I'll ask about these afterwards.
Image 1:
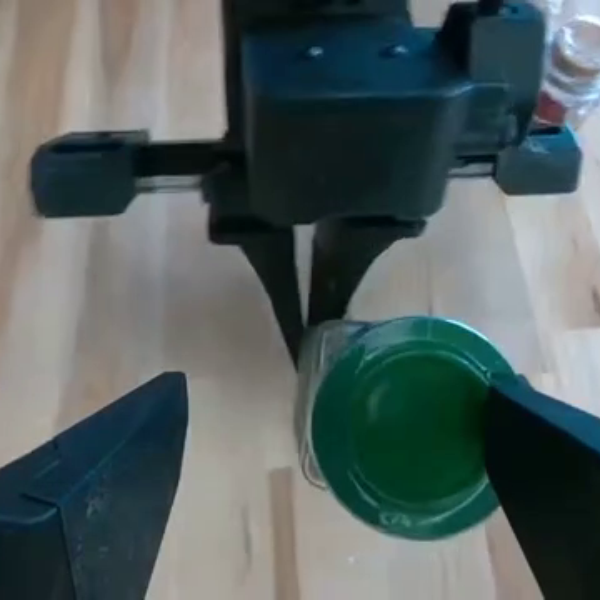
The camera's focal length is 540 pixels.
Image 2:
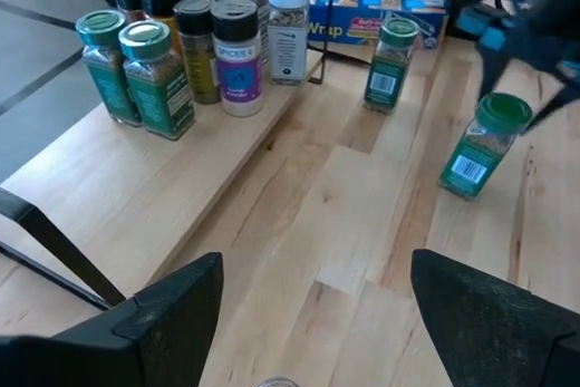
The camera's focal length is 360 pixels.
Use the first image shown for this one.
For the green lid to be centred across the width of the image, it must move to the left.
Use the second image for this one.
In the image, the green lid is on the left.
